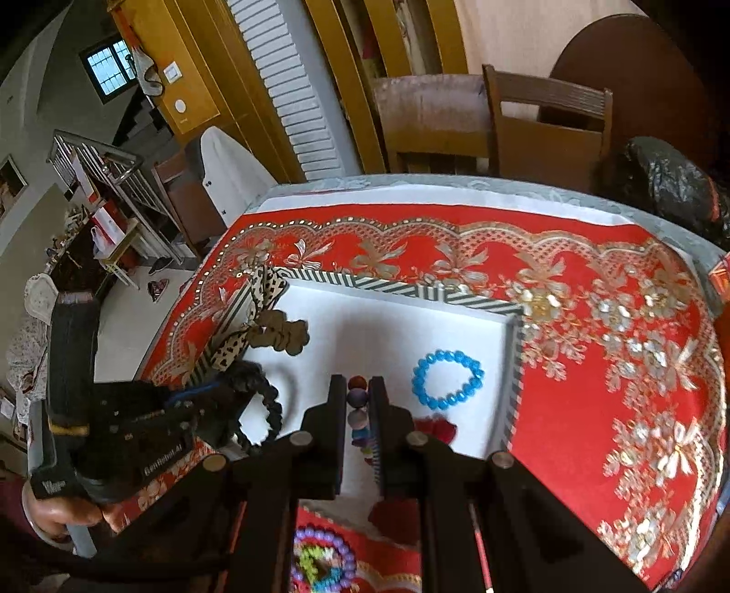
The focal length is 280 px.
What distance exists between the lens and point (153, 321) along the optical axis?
5.638 feet

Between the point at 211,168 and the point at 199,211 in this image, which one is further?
the point at 199,211

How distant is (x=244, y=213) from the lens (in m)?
0.55

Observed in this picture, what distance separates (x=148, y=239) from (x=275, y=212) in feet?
7.76

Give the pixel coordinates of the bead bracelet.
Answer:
[358, 411]

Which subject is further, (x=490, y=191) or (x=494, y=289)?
(x=490, y=191)

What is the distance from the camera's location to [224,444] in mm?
242

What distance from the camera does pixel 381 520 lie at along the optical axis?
0.17 m

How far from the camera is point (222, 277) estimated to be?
437mm

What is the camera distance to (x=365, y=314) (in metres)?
0.31

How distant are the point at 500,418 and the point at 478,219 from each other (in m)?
0.28

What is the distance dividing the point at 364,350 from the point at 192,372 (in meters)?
0.21

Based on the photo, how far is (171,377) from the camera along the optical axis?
13.57 inches

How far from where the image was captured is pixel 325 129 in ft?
2.87

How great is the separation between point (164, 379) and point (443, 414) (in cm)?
38.5

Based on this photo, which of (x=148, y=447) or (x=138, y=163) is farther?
(x=138, y=163)

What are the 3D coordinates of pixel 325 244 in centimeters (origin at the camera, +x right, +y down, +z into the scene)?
(-4.1, -10.1, 40.8)

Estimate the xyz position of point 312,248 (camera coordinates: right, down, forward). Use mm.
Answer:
(-60, -95, 409)
